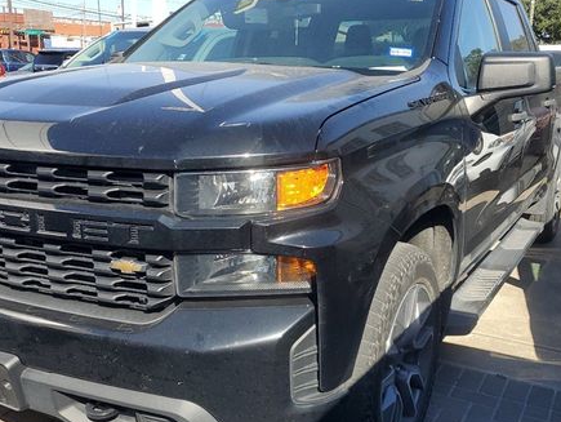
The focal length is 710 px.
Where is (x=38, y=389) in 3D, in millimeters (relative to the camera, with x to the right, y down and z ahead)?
(-795, 583, 2300)

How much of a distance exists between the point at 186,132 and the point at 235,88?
0.53 meters

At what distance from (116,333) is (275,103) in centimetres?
89

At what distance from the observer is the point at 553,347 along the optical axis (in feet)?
13.9

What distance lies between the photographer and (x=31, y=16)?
7845 centimetres

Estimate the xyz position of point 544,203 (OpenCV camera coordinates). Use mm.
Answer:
(2019, -58, 5481)

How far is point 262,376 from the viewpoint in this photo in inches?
81.1

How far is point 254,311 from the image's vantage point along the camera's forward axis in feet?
6.83

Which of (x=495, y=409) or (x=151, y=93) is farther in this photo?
(x=495, y=409)

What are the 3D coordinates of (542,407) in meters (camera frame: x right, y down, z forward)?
(1.28, 0.96, 3.47)

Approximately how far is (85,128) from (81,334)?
640 millimetres

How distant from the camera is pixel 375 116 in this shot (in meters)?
2.46

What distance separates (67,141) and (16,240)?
426mm

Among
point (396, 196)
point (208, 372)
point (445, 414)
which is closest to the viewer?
point (208, 372)

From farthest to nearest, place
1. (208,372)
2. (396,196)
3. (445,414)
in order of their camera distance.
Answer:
(445,414), (396,196), (208,372)

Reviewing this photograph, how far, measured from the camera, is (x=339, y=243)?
2145mm

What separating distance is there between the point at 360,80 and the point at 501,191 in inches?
58.3

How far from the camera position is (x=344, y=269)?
85.3 inches

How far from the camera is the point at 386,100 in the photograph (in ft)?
8.54

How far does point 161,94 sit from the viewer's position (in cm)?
251

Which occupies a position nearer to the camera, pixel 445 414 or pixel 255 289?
pixel 255 289

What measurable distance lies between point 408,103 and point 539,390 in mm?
1819
